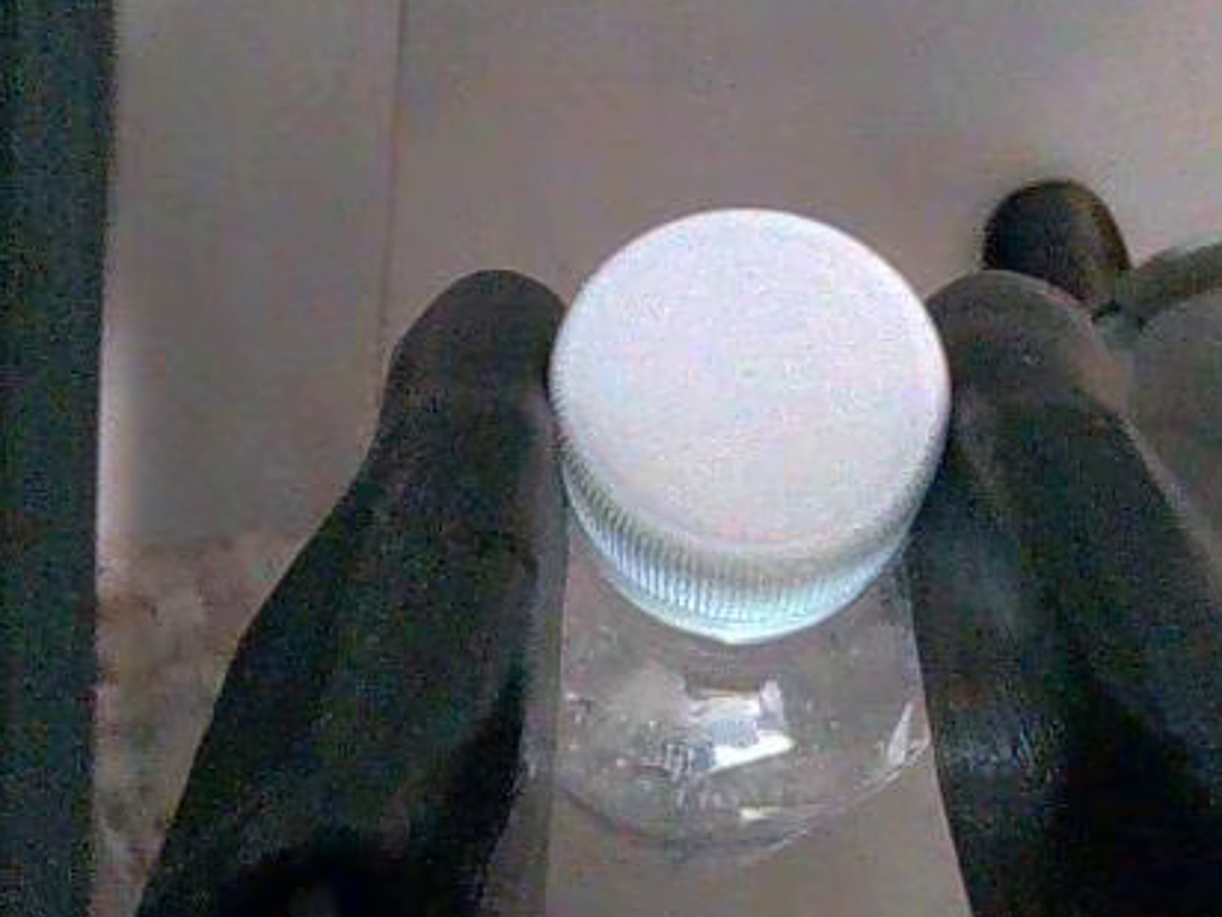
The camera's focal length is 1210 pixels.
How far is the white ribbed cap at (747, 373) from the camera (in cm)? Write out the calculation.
Actual size ≈ 3.1 cm
Endpoints: (723, 211), (787, 630)
Size in pixels = √((787 − 723)² + (630 − 211)²) = 424 px
Distance = focal length × actual size / size in pixels = 1210 × 3.1 / 424 = 8.8 cm
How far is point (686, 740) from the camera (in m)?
0.104
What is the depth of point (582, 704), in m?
0.103
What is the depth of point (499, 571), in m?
0.064
